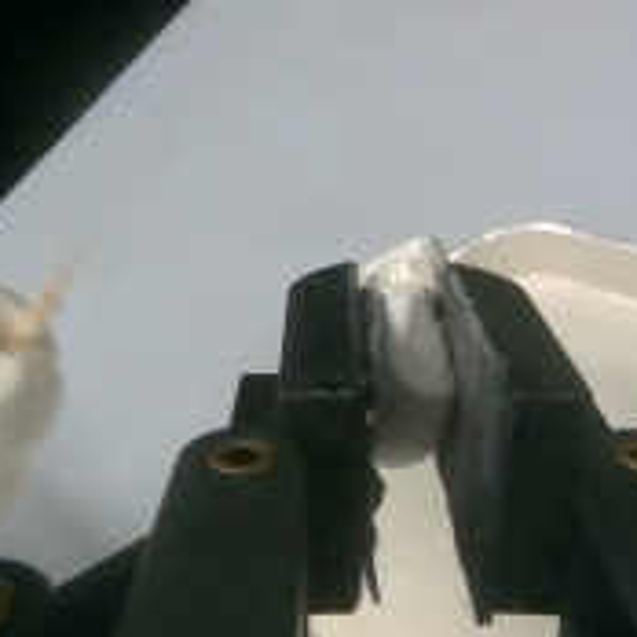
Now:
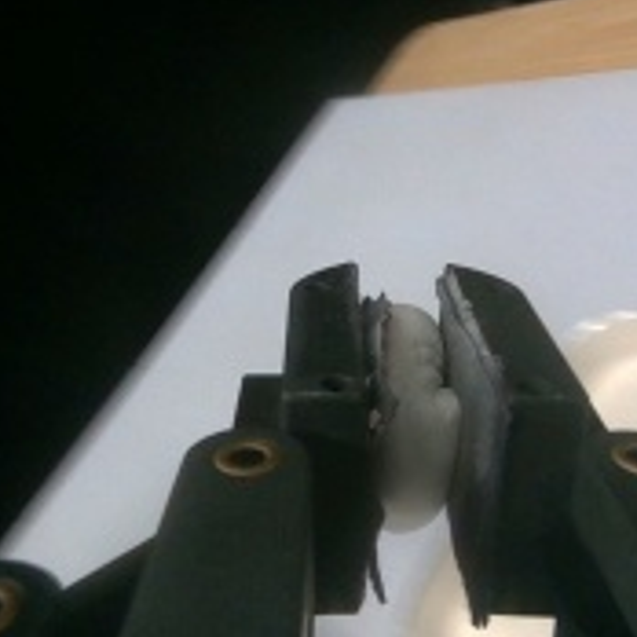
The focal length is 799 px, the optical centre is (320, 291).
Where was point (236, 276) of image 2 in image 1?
[84, 152]
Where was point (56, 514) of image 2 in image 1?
out of view
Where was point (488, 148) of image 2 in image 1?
[385, 43]
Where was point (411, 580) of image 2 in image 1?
hidden
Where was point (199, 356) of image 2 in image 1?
[32, 236]
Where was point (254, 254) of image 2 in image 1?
[108, 130]
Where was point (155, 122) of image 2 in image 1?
out of view
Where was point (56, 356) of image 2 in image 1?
out of view
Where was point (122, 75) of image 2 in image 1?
out of view
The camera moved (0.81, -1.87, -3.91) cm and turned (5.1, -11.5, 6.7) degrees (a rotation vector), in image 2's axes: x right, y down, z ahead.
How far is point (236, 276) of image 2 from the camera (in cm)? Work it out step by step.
In image 1: (84, 152)
Lens distortion: small
Without the rotation = (84, 152) rotated by (-5.1, 11.5, -6.7) degrees = (242, 246)
Parallax in y = 246 - 276 = -30 px
Pixels from centre = 246 - 291 = -45 px
Depth = (focal length * move down - pixels from centre * move ahead) / parallax = (799 * (-1.87) - (-45) * (-3.91)) / (-30) = (-1494.13 - 175.95) / (-30) = -1670.08 / (-30) = 55.7 cm
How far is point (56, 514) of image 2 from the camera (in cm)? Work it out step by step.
In image 1: out of view, so can't triangulate
Estimated depth ≈ 51.9 cm
